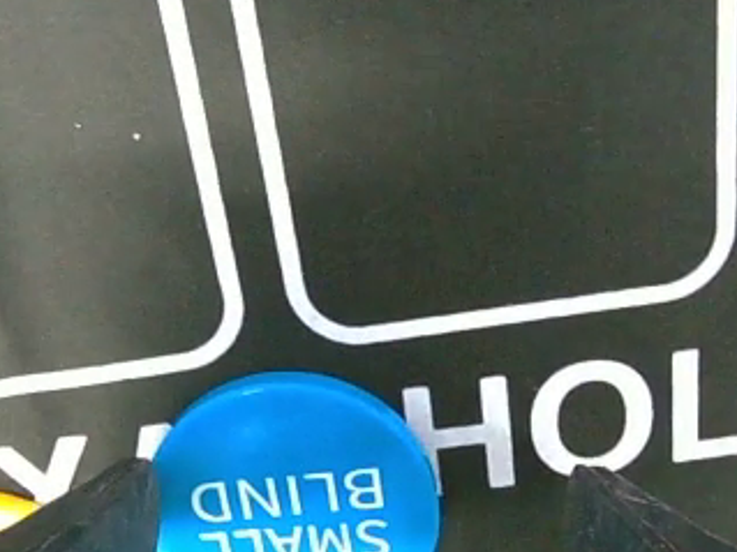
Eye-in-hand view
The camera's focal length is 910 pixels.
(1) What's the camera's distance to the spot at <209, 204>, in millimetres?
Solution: Approximately 140 mm.
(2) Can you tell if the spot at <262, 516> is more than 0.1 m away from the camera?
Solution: Yes.
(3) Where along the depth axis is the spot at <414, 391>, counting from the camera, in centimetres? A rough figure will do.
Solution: Approximately 15 cm.
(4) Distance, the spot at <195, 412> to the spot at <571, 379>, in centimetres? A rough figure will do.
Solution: Approximately 6 cm.
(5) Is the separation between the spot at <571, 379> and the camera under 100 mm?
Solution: No.
